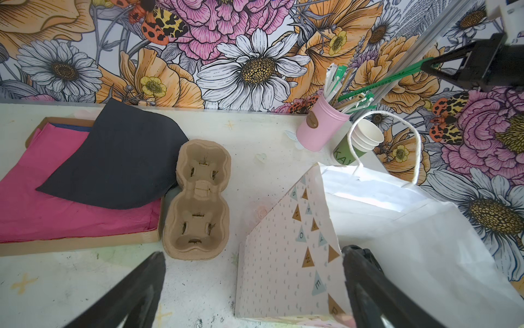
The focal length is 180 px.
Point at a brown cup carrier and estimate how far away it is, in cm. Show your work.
Pixel: (195, 238)
Opposite edges: (192, 260), (210, 141)
Size in the image = √((210 − 192)² + (260 − 141)²) = 120 px
Actual size ≈ 21.5 cm
Distance from the camera = focal length × actual size / size in the image = 180 × 21.5 / 120 = 32.2 cm
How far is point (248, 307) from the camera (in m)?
0.252
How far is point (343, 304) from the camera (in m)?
0.118
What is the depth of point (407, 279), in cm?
26.1
